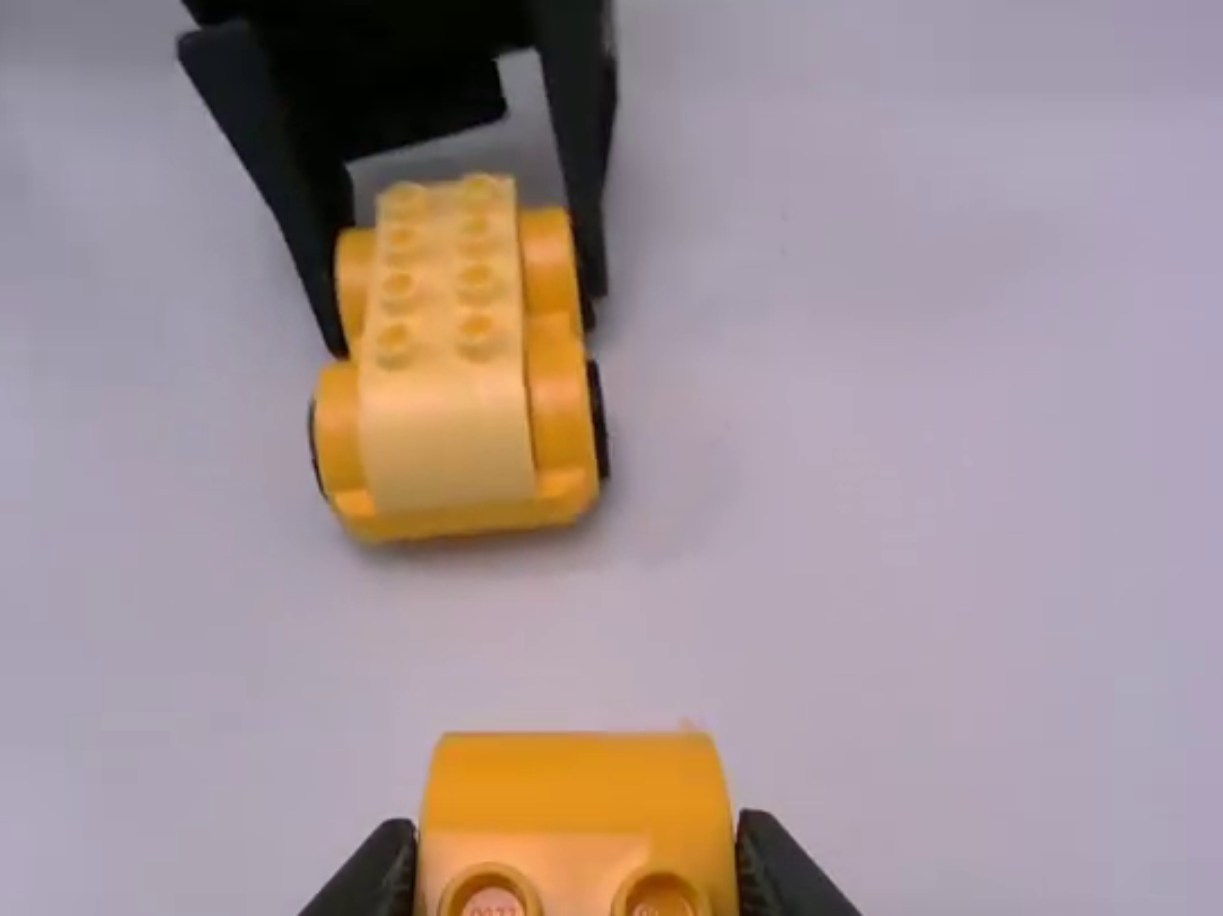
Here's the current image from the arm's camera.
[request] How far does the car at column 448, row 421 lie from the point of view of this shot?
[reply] around 174 mm
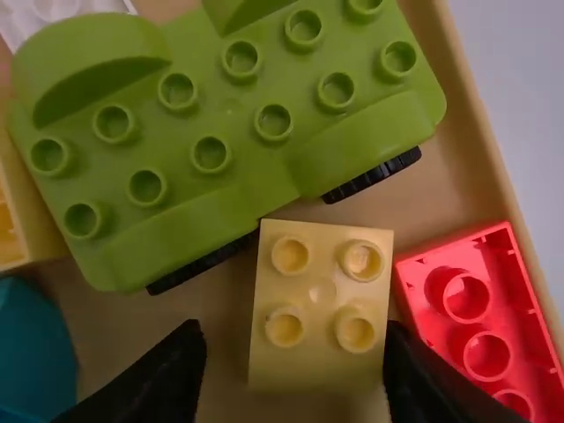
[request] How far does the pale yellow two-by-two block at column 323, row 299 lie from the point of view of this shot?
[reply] around 81 mm
